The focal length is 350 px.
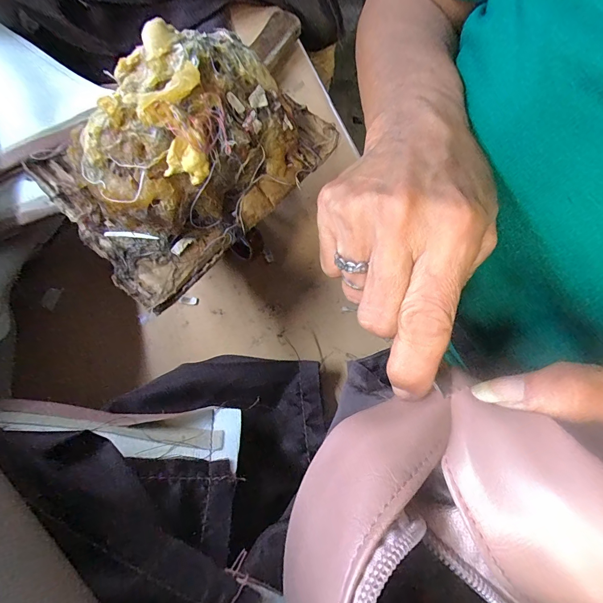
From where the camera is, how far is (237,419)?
0.20 m

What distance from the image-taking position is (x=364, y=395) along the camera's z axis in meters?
0.18

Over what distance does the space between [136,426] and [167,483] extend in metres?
0.04

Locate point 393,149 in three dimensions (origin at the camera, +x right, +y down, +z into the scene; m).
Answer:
(0.041, -0.067, 0.154)

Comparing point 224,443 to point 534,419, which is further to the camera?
point 224,443

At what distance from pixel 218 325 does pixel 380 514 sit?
0.18 metres

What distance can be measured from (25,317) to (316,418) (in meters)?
0.20

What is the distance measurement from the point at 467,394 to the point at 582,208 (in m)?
0.09

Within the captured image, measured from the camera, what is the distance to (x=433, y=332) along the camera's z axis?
123 millimetres

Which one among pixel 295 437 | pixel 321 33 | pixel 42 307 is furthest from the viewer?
pixel 321 33

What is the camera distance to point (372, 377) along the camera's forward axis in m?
0.19

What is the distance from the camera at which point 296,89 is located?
1.157 feet

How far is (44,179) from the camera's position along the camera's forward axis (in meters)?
0.19

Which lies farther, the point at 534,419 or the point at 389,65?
the point at 389,65

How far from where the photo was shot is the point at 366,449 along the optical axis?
0.12 metres

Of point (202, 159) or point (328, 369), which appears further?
point (328, 369)

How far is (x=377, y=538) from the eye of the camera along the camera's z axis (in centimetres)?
9.0

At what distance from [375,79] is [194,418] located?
0.22 metres

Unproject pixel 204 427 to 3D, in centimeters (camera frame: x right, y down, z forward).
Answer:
(-5.3, 6.9, 19.1)

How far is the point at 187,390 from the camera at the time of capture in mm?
208

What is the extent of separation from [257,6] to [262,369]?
1.350 feet

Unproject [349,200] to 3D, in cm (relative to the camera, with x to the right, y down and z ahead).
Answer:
(1.9, -4.1, 14.1)

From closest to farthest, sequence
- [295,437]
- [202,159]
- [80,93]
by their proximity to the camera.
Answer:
1. [202,159]
2. [295,437]
3. [80,93]
